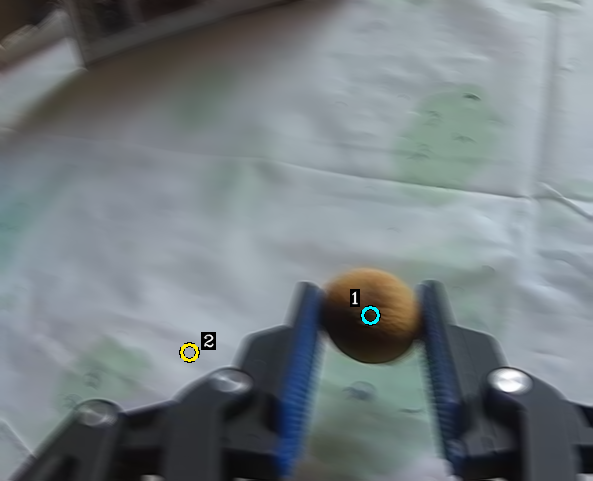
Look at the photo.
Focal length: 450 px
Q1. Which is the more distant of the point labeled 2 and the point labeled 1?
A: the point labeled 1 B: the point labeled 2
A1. B: the point labeled 2

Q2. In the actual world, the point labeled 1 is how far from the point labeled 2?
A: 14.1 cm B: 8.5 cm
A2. B: 8.5 cm

